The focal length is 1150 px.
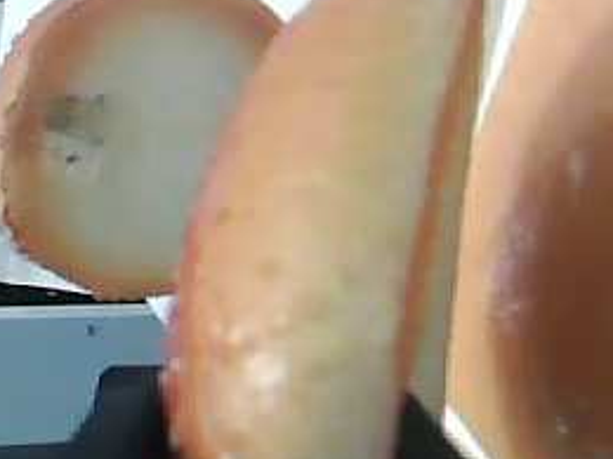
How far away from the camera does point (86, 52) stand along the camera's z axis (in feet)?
0.979

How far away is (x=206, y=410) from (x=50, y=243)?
0.224 meters

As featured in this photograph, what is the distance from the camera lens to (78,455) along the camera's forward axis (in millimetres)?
101

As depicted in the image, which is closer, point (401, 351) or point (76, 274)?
point (401, 351)

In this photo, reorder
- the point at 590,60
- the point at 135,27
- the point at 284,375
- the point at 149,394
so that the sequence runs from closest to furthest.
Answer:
the point at 284,375, the point at 149,394, the point at 590,60, the point at 135,27

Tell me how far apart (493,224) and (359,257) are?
0.098 metres

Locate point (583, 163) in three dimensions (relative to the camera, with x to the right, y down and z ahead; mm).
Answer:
(40, -10, 170)

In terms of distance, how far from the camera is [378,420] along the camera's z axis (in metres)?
0.093

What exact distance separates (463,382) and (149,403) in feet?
0.305

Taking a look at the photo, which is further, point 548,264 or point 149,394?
point 548,264

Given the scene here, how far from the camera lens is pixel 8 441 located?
964 millimetres

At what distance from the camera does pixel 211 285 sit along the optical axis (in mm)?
99

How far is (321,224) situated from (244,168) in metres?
0.012

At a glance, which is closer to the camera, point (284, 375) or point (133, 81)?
point (284, 375)

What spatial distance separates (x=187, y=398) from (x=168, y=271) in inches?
9.01

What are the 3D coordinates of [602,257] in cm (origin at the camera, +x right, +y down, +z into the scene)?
(4.2, 0.4, 16.7)

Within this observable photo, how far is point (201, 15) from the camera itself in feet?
1.009

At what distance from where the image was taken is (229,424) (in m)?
0.094

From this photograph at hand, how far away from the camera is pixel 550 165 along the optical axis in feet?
0.577

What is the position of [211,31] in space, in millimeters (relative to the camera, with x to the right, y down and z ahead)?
(-26, -54, 310)

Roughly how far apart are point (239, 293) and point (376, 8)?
0.032 meters

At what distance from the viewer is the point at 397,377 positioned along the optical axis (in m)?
0.094

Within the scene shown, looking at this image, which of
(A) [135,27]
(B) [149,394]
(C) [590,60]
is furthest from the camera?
(A) [135,27]
